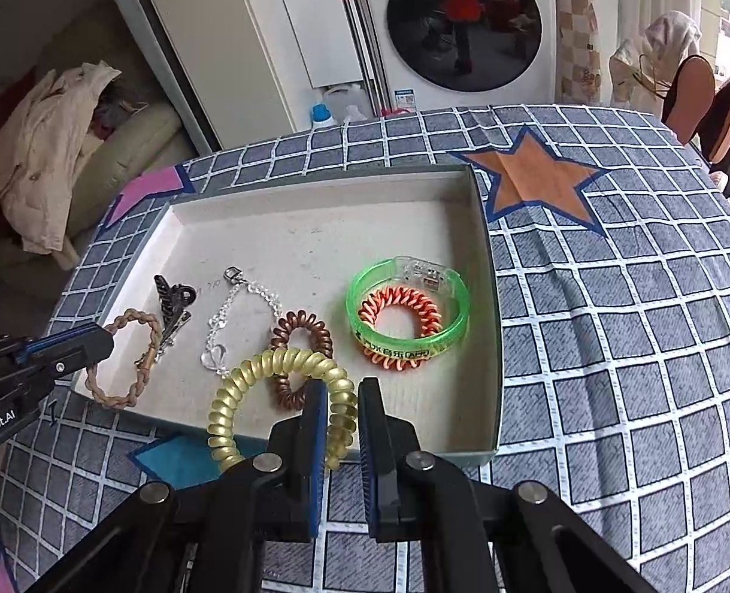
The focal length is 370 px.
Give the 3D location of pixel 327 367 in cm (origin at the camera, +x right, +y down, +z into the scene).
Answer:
(-1.3, 2.6, 13.1)

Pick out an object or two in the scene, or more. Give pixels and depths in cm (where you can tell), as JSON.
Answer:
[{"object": "checked counter", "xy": [649, 369], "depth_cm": 17.7}, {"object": "tray", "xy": [487, 309], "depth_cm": 20.5}, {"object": "orange coil", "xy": [397, 318], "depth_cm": 23.3}, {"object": "yellow coil tie", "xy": [278, 399]}]

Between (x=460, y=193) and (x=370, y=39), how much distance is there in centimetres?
88.5

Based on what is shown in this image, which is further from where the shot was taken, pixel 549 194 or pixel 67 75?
pixel 67 75

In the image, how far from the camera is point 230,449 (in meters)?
0.11

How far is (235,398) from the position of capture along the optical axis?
123mm

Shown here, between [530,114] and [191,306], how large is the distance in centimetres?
40.0

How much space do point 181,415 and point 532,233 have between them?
0.28 metres

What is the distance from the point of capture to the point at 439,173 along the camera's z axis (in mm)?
273

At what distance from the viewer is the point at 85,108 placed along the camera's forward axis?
0.75 meters

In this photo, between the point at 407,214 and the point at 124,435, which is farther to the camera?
the point at 407,214

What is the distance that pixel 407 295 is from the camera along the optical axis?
23.0 centimetres

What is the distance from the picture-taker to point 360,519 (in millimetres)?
168

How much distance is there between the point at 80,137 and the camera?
2.517ft

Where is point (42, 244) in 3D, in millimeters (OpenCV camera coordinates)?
(-906, -152, 739)

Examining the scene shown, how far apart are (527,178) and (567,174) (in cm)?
4.3

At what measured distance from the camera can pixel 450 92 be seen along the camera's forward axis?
1091 millimetres

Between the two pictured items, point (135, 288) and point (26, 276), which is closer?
point (135, 288)
